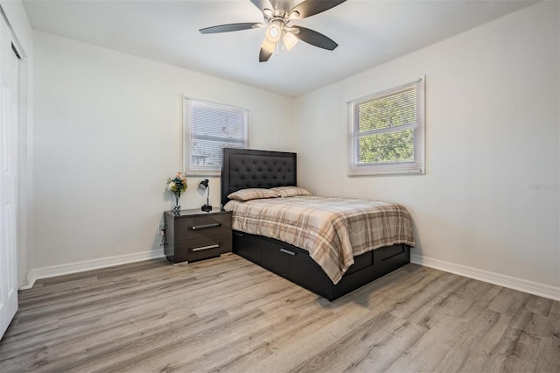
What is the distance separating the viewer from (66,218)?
2.72 metres

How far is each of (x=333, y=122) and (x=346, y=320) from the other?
2.97 metres

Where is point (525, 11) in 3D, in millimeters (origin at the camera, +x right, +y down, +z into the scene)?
(2226, -1583, 2277)

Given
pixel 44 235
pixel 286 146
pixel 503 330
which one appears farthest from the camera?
pixel 286 146

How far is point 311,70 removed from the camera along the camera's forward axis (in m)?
3.53

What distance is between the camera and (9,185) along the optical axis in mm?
1742

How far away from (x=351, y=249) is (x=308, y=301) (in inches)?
22.4

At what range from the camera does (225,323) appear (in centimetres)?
178

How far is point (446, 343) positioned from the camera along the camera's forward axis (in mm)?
1561

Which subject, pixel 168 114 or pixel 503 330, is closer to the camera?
pixel 503 330

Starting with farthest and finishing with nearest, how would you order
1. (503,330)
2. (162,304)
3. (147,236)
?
1. (147,236)
2. (162,304)
3. (503,330)

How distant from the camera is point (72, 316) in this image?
6.14ft

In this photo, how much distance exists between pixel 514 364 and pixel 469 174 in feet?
5.85

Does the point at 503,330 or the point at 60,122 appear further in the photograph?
the point at 60,122

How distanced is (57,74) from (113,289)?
2324 millimetres

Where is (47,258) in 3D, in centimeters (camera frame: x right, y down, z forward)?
(-244, 76, 263)

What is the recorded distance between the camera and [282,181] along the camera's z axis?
439 centimetres

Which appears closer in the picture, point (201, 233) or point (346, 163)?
point (201, 233)

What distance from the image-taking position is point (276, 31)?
2154 millimetres

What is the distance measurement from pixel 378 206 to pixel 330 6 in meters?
1.91

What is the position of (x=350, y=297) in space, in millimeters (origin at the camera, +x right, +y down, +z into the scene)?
(613, 963, 2186)

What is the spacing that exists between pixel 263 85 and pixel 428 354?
391cm

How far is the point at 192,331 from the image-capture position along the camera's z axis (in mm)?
1688
